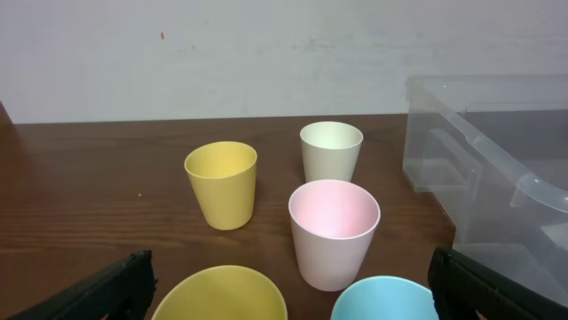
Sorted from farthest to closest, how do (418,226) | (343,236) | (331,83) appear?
1. (331,83)
2. (418,226)
3. (343,236)

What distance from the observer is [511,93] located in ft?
1.294

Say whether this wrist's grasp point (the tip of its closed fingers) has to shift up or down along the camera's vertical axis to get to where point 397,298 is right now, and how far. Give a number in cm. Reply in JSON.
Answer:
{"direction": "down", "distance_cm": 5.5}

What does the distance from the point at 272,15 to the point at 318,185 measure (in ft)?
1.210

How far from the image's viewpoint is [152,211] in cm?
37.2

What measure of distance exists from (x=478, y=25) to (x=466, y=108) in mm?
241

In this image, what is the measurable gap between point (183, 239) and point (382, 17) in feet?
1.614

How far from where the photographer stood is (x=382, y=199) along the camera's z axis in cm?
38.8

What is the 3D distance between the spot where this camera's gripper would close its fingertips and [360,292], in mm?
110

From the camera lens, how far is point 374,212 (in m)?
0.240

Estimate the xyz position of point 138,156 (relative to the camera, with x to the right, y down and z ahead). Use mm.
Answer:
(-253, -8, 493)

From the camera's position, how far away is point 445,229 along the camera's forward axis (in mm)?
339

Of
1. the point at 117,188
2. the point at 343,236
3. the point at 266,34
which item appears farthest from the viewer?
the point at 266,34

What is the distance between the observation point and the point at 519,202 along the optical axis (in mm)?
229

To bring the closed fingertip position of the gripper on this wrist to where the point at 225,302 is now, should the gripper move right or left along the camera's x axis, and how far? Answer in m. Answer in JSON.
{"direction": "left", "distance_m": 0.042}

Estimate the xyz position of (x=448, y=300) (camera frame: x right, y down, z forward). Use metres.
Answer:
(0.048, 0.041, 0.084)

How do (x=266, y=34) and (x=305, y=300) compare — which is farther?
(x=266, y=34)

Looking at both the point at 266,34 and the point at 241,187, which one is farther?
the point at 266,34

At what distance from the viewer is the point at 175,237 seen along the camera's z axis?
0.332m

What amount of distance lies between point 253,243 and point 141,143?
33.4cm

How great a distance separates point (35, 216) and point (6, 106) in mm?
387

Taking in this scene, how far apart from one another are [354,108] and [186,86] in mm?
349

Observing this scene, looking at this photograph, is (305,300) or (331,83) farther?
(331,83)

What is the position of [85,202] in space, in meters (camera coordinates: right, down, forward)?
(-0.274, 0.057, 0.390)

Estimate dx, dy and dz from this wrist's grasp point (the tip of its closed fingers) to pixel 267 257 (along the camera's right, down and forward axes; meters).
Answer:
(-0.019, 0.069, 0.212)

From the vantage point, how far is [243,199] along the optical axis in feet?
1.053

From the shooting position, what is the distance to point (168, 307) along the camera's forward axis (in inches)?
6.82
